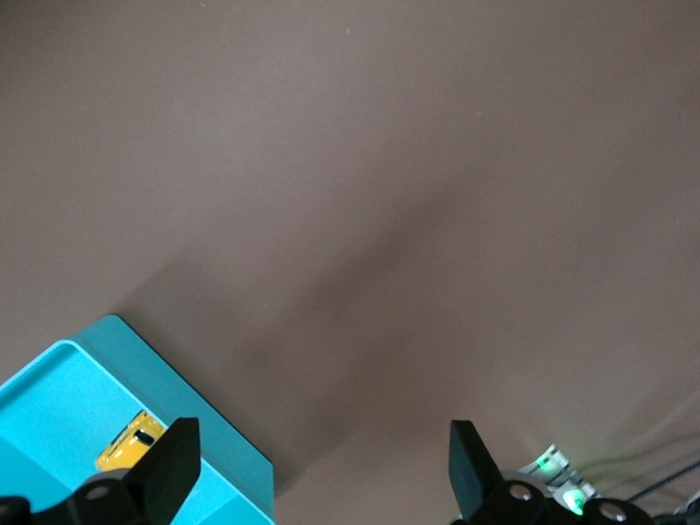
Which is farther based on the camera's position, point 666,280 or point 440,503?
point 440,503

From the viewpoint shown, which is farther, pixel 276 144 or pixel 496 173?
pixel 496 173

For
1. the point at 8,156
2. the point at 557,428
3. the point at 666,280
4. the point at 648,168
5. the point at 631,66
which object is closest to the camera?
the point at 8,156

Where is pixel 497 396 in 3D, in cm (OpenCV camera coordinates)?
(19.7, 17.8, 58.0)

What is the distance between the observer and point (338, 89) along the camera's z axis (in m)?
0.462

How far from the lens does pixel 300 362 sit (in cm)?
54.1

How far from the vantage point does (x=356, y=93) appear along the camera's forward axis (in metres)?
0.465

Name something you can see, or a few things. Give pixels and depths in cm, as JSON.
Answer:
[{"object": "car", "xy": [131, 442], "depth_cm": 50.6}, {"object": "tray", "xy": [66, 383], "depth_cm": 50.8}]

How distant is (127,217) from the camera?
475 millimetres

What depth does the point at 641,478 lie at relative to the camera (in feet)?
2.112

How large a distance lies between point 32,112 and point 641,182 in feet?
2.304

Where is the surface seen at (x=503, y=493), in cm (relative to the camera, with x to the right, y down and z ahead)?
(3.7, 5.6, 10.4)

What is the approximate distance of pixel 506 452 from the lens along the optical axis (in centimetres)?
60.7

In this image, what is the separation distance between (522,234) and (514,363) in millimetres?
176

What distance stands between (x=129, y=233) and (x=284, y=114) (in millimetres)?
222

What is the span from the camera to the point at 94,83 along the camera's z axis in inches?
17.21

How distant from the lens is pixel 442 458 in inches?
23.49

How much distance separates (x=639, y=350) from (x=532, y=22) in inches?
17.79
